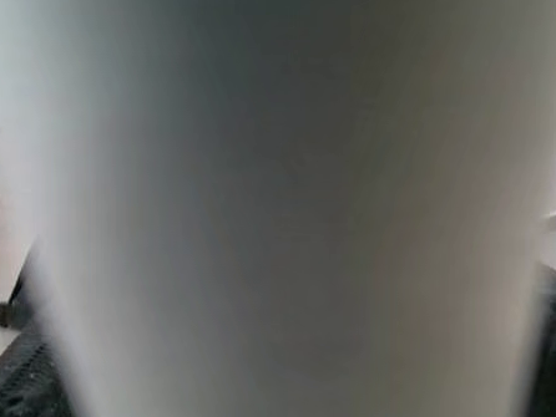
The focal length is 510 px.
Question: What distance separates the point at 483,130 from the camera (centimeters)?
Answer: It's about 4.4 centimeters away.

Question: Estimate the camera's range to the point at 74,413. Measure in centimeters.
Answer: Its depth is about 6.3 centimeters.

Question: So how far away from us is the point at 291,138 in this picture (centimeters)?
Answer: Maybe 4.3 centimeters.

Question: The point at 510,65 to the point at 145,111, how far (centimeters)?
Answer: Looks like 3.1 centimeters.

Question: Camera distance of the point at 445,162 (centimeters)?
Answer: 4.4 centimeters or so.

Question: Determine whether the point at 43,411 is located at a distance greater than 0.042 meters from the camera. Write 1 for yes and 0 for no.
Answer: 1

